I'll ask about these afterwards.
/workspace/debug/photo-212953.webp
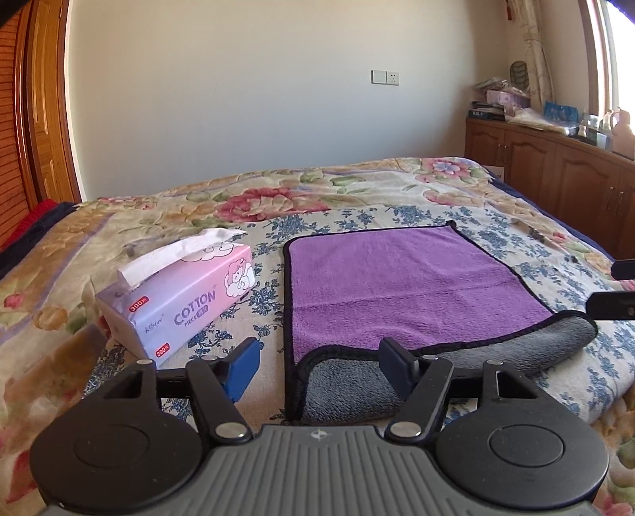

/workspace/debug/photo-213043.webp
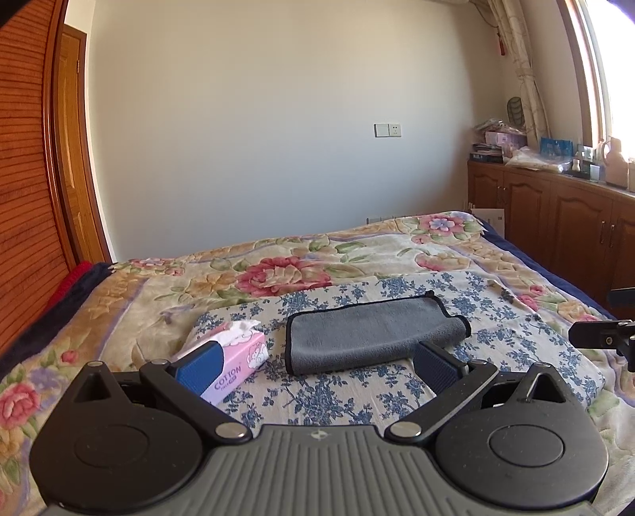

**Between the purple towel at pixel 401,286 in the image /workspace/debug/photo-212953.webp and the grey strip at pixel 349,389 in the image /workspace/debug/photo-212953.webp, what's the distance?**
16 centimetres.

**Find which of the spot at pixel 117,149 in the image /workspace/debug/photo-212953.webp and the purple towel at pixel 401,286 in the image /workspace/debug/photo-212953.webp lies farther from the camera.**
The spot at pixel 117,149 in the image /workspace/debug/photo-212953.webp.

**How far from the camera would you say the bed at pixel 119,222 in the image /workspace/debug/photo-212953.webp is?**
60 centimetres.

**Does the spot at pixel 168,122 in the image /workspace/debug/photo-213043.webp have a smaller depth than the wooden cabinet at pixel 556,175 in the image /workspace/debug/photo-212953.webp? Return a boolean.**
False

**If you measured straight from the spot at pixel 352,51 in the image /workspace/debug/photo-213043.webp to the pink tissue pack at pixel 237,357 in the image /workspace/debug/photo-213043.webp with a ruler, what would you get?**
181 centimetres.

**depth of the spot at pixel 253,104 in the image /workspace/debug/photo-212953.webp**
138 centimetres.

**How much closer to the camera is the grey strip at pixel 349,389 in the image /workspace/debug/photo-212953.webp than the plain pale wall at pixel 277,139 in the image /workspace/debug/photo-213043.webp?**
140 centimetres.

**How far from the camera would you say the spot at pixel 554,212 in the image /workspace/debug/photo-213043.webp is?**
107 centimetres.

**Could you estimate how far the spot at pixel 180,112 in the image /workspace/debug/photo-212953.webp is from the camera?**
131 centimetres.

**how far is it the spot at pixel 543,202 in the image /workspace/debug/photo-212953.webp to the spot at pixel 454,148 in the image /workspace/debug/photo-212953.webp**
76 centimetres.

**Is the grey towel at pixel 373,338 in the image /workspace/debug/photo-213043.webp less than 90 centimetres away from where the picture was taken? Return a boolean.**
True

